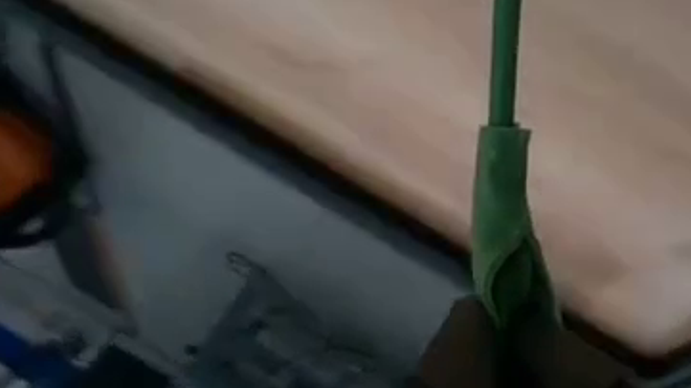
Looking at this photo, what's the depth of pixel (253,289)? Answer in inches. 119 in
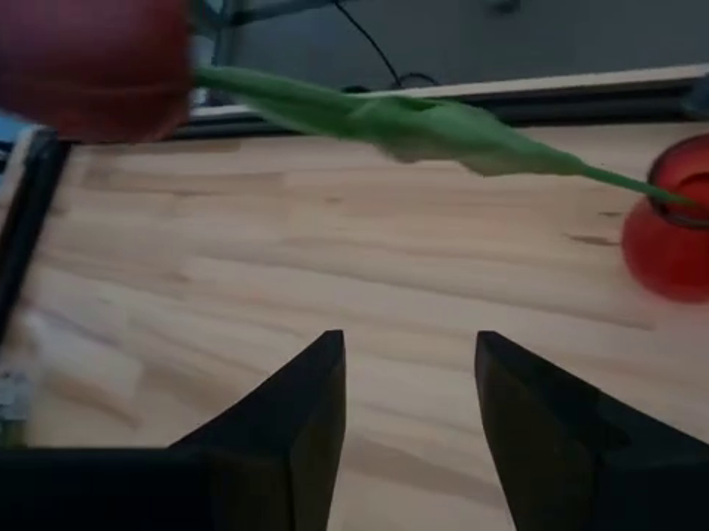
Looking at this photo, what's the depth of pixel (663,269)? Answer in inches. 10 in
